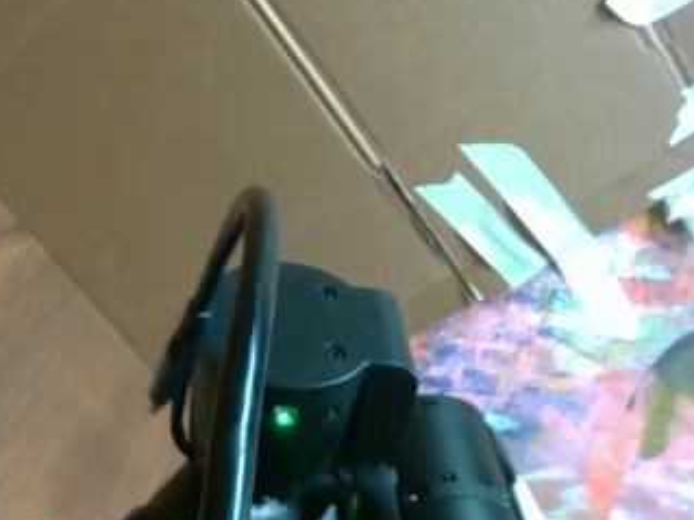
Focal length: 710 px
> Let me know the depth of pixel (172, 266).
approximately 0.942 meters
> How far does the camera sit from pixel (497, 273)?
approximately 0.944 meters
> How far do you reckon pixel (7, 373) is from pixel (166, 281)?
approximately 0.261 meters
